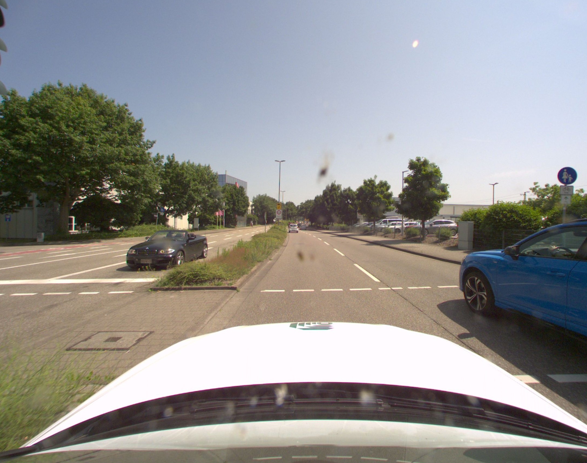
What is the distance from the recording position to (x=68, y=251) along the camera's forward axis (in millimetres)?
16841

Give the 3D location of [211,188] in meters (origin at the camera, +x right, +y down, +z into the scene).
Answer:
(-17.08, -9.06, 56.08)

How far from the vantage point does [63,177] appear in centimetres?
2636

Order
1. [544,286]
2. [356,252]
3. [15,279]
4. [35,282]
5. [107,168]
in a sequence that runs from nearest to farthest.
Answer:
[544,286]
[35,282]
[15,279]
[356,252]
[107,168]

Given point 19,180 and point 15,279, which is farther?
point 19,180

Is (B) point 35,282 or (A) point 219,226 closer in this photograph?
(B) point 35,282

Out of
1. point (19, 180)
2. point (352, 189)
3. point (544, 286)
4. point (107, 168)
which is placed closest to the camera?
point (544, 286)

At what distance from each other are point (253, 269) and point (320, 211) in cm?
5768

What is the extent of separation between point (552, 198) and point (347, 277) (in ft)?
133

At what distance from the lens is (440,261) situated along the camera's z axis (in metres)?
10.1

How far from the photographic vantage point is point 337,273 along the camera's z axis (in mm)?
8131

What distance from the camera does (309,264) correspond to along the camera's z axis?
10077 mm

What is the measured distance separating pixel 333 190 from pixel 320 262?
55.9 metres

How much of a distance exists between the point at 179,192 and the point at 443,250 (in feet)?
128

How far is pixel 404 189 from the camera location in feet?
67.7

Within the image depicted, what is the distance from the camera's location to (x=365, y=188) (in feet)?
112

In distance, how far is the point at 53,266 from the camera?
1038 centimetres

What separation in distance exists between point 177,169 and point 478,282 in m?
42.3

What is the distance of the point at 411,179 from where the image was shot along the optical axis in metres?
18.8

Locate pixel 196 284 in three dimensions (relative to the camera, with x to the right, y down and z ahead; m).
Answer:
(-2.25, 1.22, 6.36)

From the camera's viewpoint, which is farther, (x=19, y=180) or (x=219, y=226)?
(x=219, y=226)

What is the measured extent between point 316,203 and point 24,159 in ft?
193

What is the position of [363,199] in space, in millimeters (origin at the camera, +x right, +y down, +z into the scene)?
(8793, -3983, 32092)
